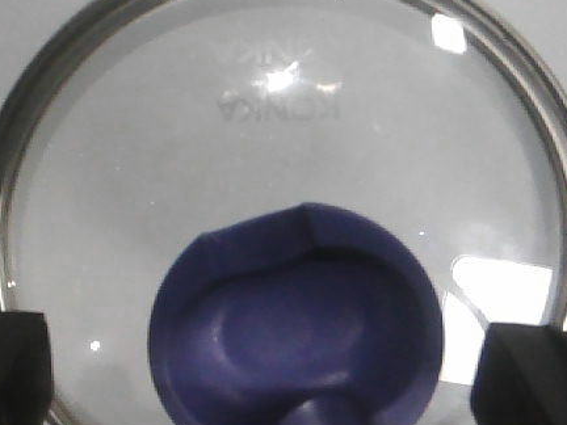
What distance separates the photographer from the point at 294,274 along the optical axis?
136mm

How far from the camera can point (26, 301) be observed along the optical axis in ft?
0.608

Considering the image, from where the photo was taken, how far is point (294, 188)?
181 mm

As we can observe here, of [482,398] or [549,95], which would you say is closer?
[482,398]

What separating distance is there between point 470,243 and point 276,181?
0.190 feet

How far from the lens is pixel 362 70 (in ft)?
0.573

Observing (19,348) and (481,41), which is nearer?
(19,348)

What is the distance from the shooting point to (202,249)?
0.414 feet

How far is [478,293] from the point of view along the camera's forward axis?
18.9 centimetres

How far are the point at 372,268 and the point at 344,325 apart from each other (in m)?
0.016

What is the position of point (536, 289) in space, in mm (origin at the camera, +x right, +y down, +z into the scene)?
(72, 22, 189)

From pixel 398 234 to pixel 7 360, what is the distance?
11.9 centimetres

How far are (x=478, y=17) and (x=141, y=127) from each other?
0.093 meters

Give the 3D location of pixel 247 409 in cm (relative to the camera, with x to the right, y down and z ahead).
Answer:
(-0.8, 4.2, 13.8)

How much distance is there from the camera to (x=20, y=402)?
92mm

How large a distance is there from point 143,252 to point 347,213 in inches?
3.11

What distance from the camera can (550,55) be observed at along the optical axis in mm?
175

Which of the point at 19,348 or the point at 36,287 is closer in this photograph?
the point at 19,348

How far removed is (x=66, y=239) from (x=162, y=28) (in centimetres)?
6.5

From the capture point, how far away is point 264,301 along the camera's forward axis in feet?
0.452

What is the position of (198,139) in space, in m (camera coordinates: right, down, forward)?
(-0.023, -0.020, 0.177)
